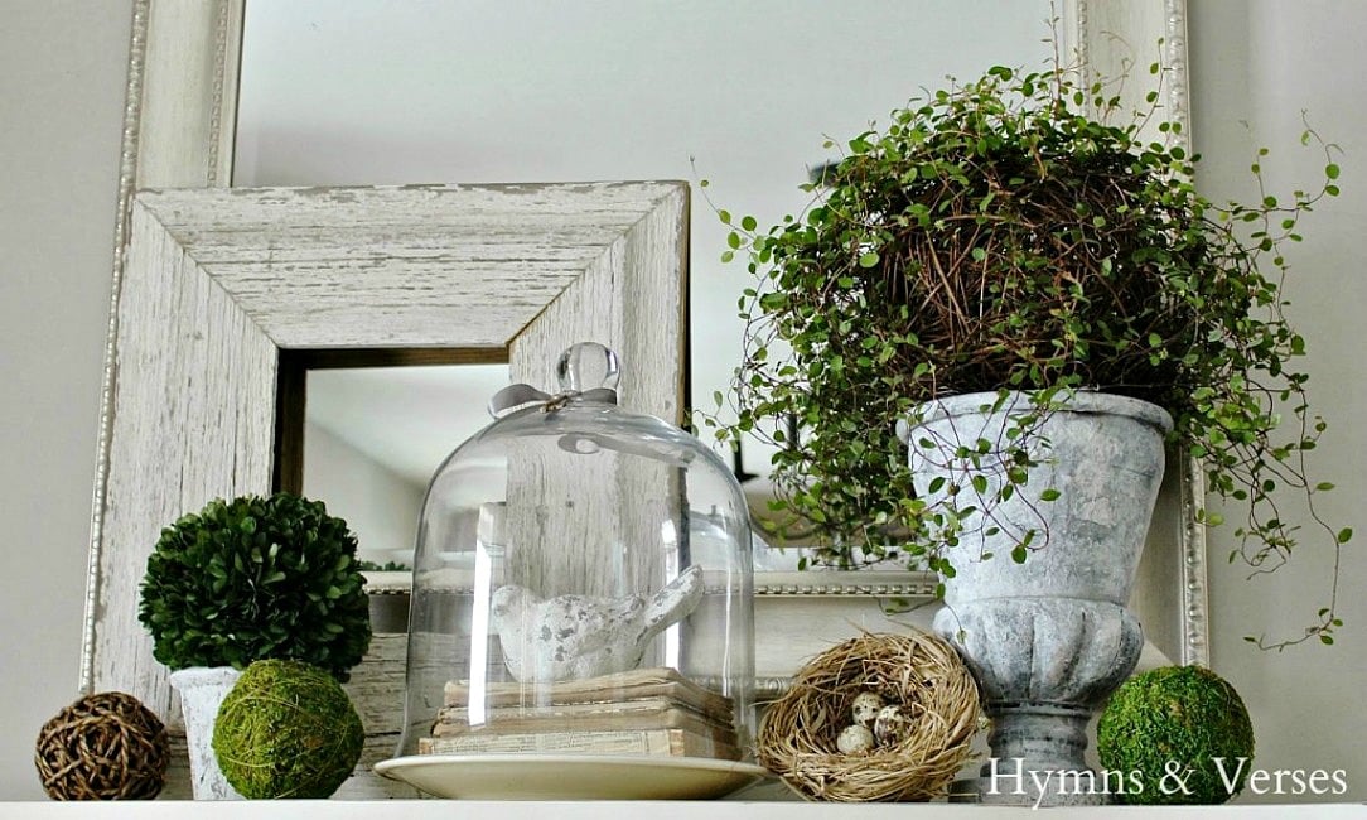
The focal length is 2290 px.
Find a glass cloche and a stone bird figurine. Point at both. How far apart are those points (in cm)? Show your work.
Glass cloche: at (579, 589), depth ≈ 168.6 cm
Stone bird figurine: at (585, 628), depth ≈ 162.6 cm
Gap across the image ≈ 2.5 cm
Depth gap = 168.6 − 162.6 = 6.0 cm
Total distance = √(gap across the image² + depth gap²) = √(2.5² + 6.0²) = 6.5 cm
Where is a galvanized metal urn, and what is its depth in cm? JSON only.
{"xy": [1061, 577], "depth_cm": 161.8}
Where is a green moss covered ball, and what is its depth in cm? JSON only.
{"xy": [1177, 737], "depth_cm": 153.3}
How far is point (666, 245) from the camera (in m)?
1.881
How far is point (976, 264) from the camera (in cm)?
164.8
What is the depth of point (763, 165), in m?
1.905
